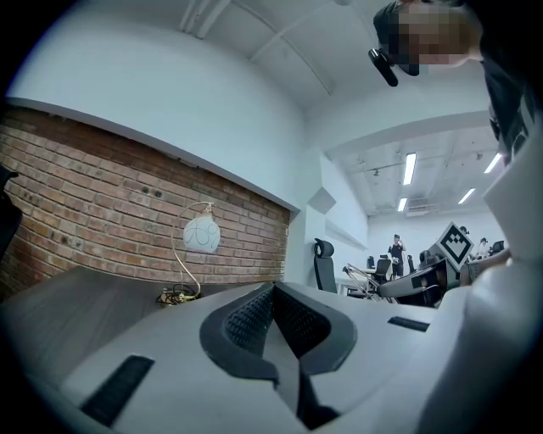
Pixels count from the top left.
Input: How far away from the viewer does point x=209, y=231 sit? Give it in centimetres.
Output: 40.1
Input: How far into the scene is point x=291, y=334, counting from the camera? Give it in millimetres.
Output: 74
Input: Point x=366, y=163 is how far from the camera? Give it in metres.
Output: 2.425
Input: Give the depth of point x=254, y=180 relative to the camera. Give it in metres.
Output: 0.850
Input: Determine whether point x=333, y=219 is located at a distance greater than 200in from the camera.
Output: Nope.
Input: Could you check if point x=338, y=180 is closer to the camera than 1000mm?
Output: Nope.
